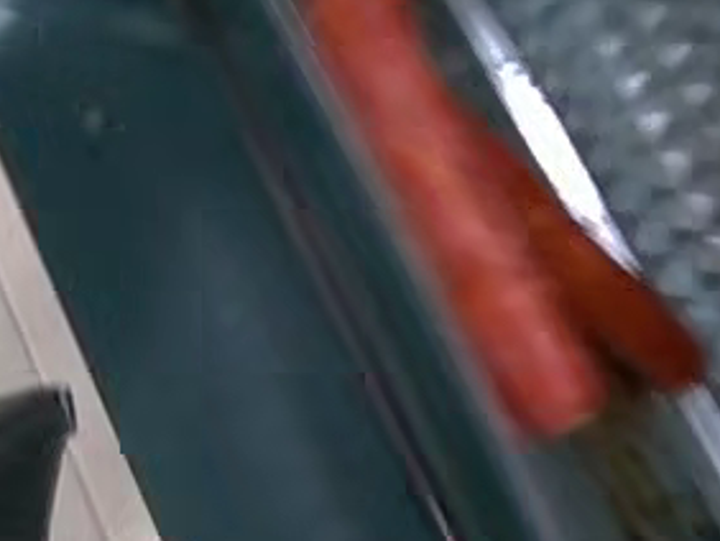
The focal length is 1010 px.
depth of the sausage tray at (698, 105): 25.9 cm
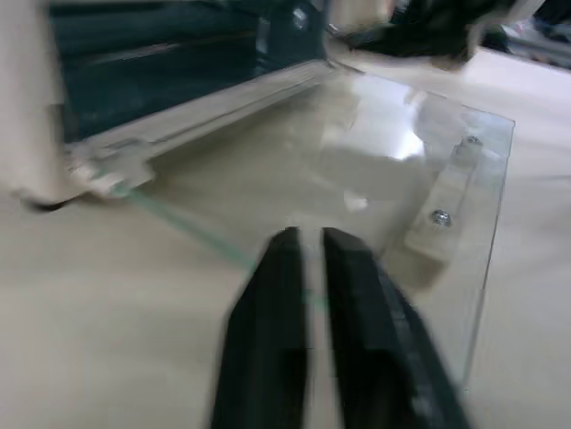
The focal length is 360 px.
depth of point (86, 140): 16.1 cm
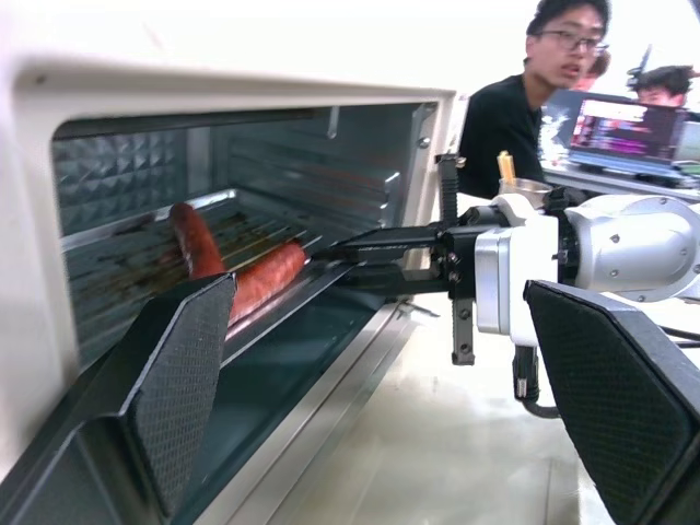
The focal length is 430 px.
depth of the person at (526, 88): 104.1 cm
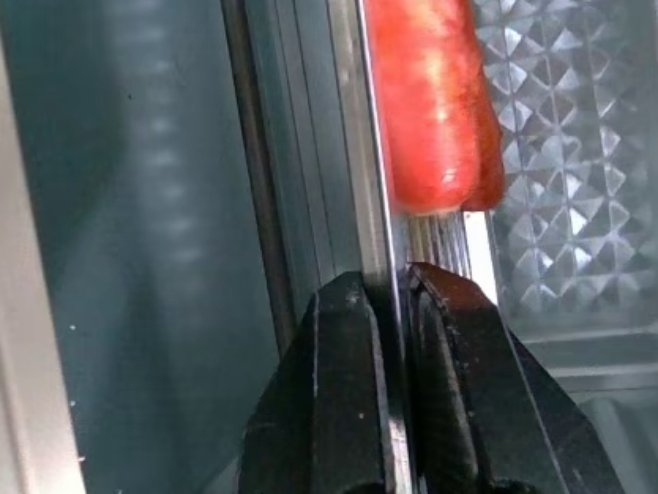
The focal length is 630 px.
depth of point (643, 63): 24.5 cm
